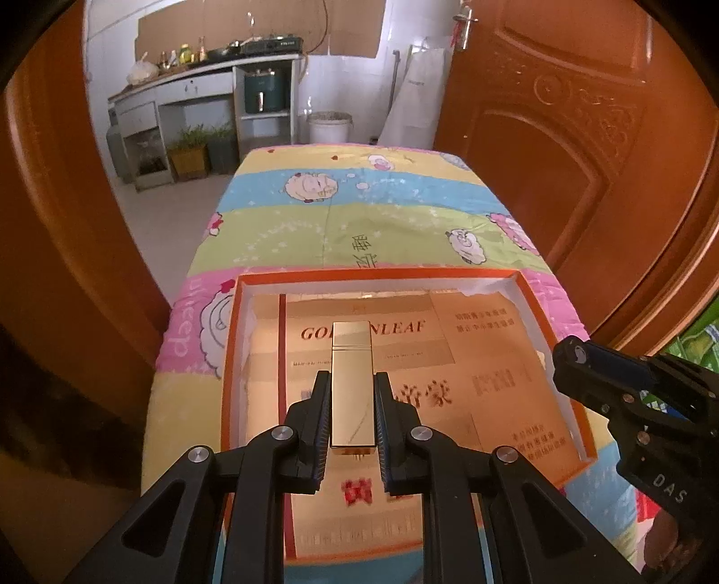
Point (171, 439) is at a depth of 0.17 meters.
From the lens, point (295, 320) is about 0.25 meters away.
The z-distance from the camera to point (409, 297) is 0.28 meters.
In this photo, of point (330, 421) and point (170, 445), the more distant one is point (170, 445).
